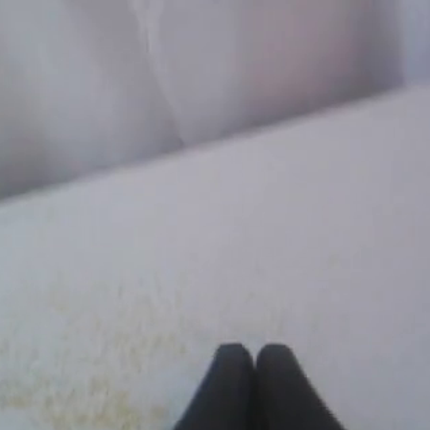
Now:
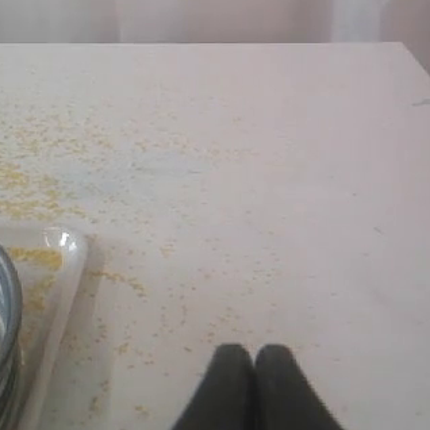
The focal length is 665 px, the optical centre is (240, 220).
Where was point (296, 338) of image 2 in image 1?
out of view
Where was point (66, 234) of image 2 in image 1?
out of view
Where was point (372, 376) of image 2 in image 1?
out of view
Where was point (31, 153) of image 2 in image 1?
[134, 368]
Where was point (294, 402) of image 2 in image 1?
on the gripper
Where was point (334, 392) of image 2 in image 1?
out of view
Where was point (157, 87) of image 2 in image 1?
[236, 224]
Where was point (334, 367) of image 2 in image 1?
out of view
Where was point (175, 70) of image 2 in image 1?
[249, 190]
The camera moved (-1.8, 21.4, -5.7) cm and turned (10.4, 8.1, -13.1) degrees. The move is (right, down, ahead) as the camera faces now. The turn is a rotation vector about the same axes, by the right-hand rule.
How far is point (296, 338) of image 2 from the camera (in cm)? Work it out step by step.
Match in image 1: out of view, so can't triangulate
Depth by eye ~ 35.2 cm
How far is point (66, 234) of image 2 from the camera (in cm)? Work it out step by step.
Match in image 1: out of view, so can't triangulate
Depth by eye ~ 41.5 cm
